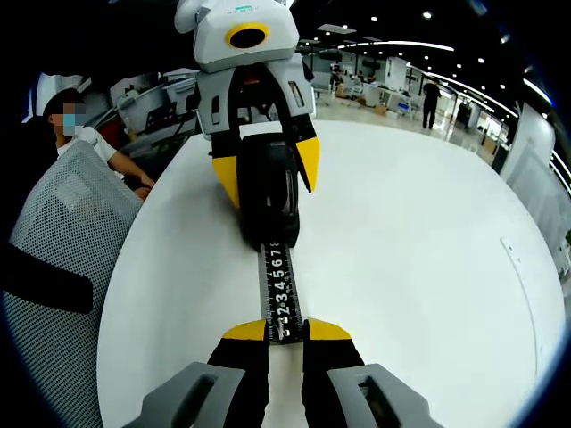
I'd like to know the width of the black tape measure. [inches] Number only.
=> 0.9
